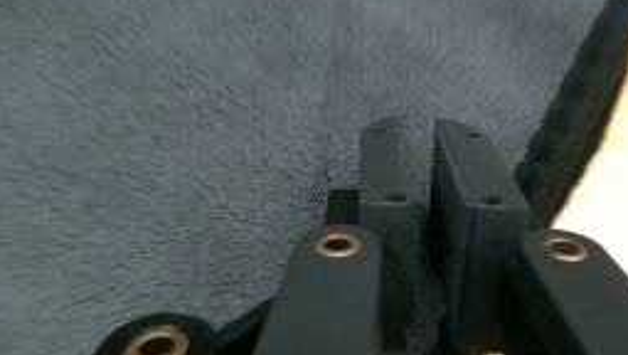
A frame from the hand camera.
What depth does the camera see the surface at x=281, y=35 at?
0.120 m
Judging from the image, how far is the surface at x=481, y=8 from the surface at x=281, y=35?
0.047 m
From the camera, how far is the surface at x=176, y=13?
0.126 m
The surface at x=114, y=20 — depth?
0.126 m
